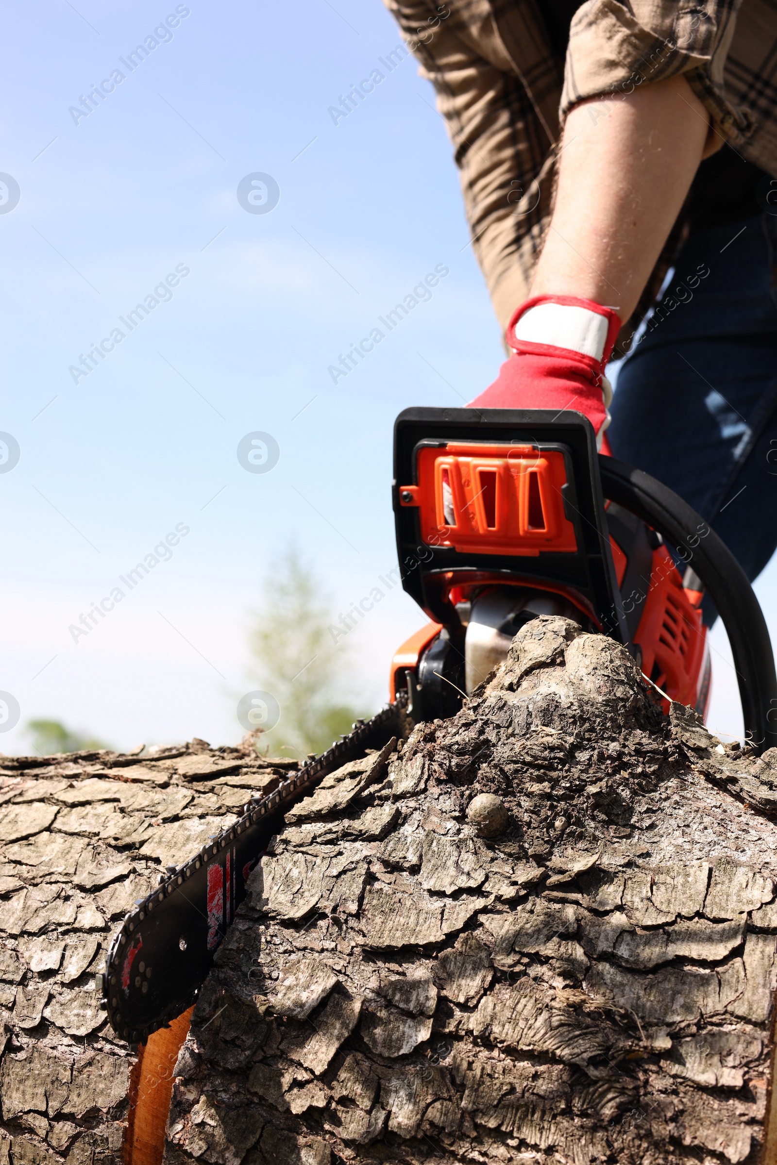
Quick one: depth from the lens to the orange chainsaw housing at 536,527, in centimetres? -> Somewhere near 73.5 cm.
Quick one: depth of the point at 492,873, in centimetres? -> Somewhere near 60.5 cm.
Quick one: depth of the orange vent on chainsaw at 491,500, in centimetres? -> Somewhere near 73.4 cm.
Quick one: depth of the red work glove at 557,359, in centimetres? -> Somewhere near 76.8 cm.
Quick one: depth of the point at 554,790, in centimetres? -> Somewhere near 61.4 cm.
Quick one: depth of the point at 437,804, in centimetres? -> Somewhere near 63.2 cm.
